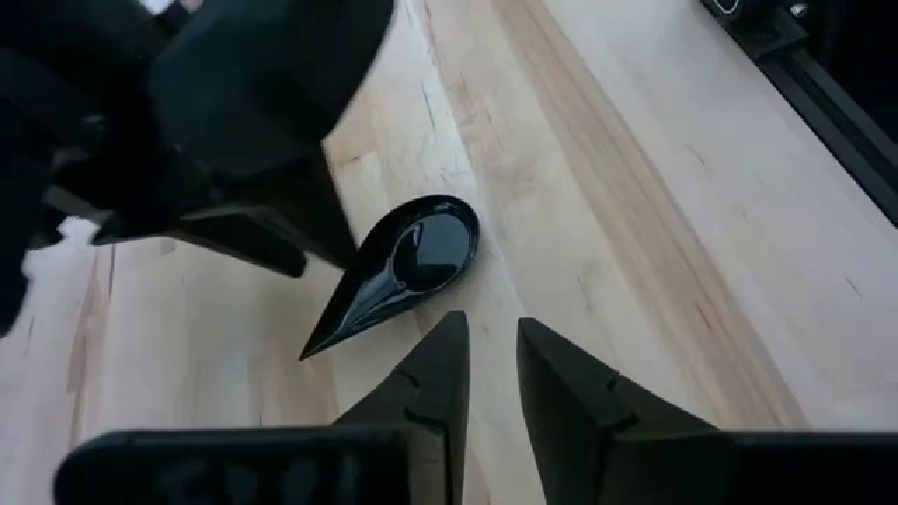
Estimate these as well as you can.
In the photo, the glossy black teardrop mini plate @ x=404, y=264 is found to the left of the gripper.
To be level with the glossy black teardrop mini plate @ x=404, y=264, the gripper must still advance 3.7 in.
